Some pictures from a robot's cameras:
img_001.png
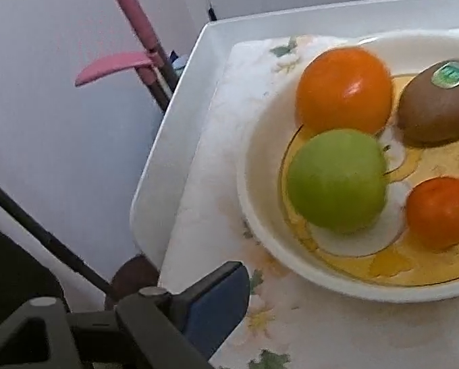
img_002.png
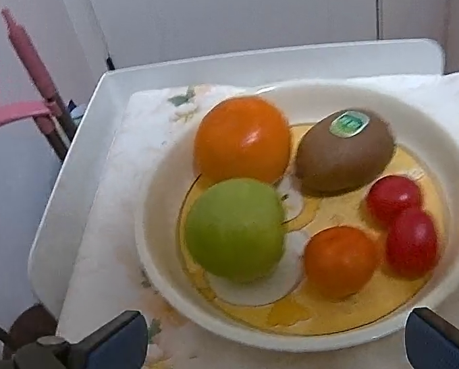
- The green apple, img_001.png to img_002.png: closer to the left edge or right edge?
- Left edge.
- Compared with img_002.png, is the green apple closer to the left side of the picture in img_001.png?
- No.
